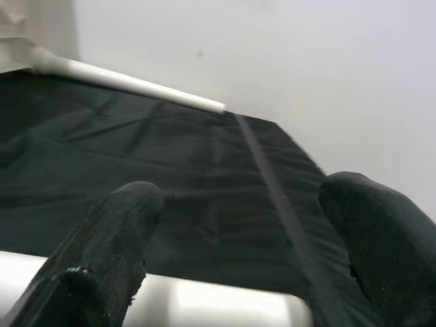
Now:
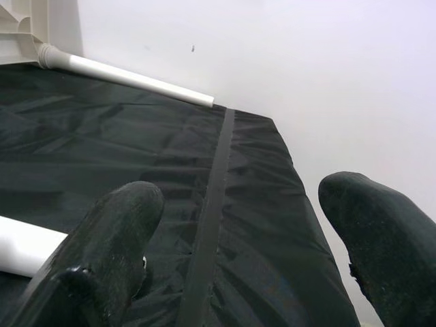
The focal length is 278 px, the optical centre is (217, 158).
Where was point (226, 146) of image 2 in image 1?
[261, 158]
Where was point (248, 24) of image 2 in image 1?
[258, 30]
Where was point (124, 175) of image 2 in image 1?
[198, 203]
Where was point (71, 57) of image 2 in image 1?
[70, 62]
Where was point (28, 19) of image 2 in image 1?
[23, 21]
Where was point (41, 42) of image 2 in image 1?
[34, 46]
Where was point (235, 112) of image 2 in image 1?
[244, 118]
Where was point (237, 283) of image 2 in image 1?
[362, 311]
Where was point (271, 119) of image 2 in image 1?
[276, 123]
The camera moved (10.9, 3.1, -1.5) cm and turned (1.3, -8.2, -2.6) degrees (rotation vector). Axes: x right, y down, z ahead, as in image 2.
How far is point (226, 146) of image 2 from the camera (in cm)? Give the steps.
In image 1: (261, 158)
Lens distortion: small
Corrected for the turn = (261, 158) rotated by (-1.3, 8.2, 2.6) degrees = (303, 167)
Parallax in x = 303 - 226 = 77 px
Pixels from centre = 303 - 217 = 86 px
Depth = (focal length × move right - pixels from centre × move ahead) / parallax = (278 × 10.9 - 86 × (-1.5)) / 77 = (3030.2 - (-129)) / 77 = 3159.2 / 77 = 41.0 cm
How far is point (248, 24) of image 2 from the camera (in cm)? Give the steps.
In image 1: (258, 30)
Lens distortion: small
Corrected for the turn = (258, 30) rotated by (-1.3, 8.2, 2.6) degrees = (305, 36)
Parallax in x = 305 - 248 = 57 px
Pixels from centre = 305 - 217 = 88 px
Depth = (focal length × move right - pixels from centre × move ahead) / parallax = (278 × 10.9 - 88 × (-1.5)) / 57 = (3030.2 - (-132)) / 57 = 3162.2 / 57 = 55.5 cm
